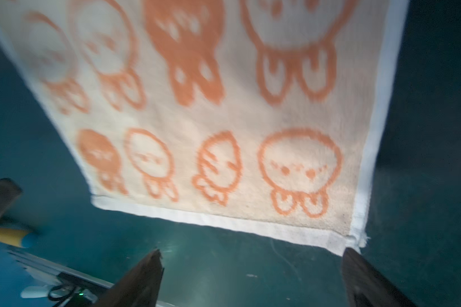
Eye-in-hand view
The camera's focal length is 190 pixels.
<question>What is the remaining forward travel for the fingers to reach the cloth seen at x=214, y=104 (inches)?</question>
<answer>2.3 inches</answer>
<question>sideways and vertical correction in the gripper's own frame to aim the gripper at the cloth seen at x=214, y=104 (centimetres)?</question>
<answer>1.8 centimetres to the left, 6.1 centimetres up</answer>
